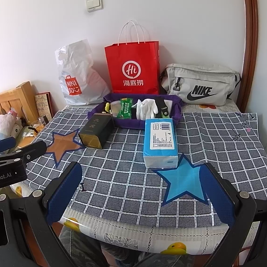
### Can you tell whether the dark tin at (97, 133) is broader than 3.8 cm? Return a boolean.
True

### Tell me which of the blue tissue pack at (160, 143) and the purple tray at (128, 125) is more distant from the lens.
The farther one is the purple tray.

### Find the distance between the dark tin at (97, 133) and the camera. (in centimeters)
It's 42.7 cm away.

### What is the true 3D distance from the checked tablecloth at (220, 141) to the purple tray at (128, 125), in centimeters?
They're about 32.6 cm apart.

